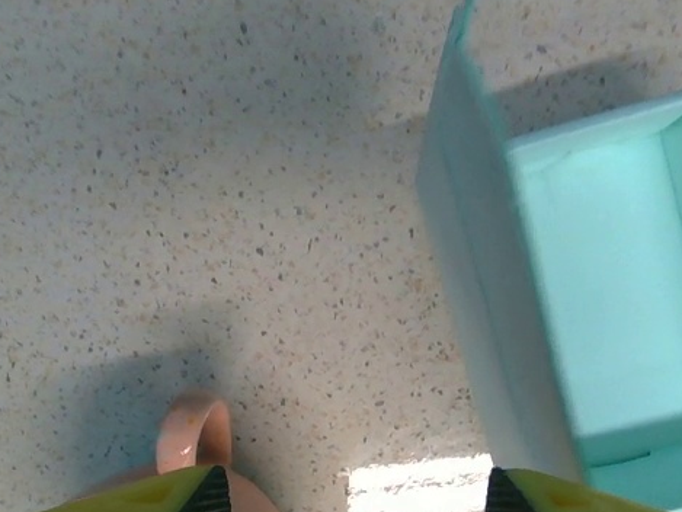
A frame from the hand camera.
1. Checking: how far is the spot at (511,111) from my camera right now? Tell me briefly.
Depth: 9.9 inches.
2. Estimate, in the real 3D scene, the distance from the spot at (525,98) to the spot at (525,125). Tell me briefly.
0.5 inches or so.
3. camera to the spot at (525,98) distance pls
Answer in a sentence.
I'd estimate 9.9 inches.
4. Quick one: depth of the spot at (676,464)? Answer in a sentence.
Its depth is about 9.1 inches.
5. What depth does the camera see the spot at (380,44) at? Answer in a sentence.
Its depth is about 10.3 inches.
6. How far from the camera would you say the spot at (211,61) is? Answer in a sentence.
It's roughly 10.9 inches from the lens.
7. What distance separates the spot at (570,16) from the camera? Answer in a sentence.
It's 9.7 inches away.
